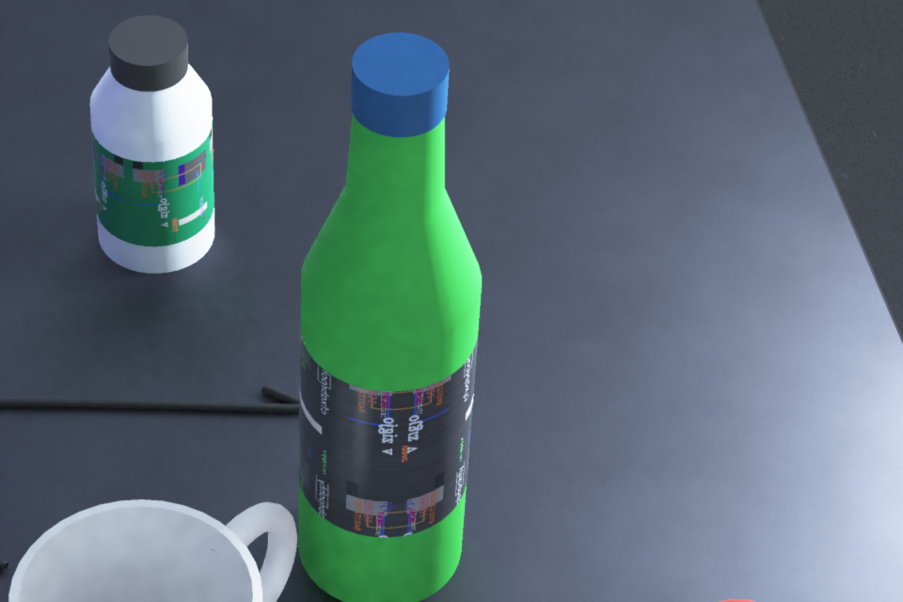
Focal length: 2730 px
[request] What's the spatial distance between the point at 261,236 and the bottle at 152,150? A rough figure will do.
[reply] That's roughly 8 cm.
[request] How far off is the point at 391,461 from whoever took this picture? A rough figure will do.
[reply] Somewhere near 93 cm.
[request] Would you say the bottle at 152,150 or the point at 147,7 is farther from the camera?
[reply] The point at 147,7 lies farther out.
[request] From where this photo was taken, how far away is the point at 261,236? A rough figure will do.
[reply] It's 111 cm away.
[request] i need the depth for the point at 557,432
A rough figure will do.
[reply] Looks like 105 cm.
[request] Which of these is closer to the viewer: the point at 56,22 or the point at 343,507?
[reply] The point at 343,507, by the look of it.
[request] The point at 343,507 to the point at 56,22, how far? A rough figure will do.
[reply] It comes to 35 cm.
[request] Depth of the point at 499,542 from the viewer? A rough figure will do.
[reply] Depth: 101 cm.
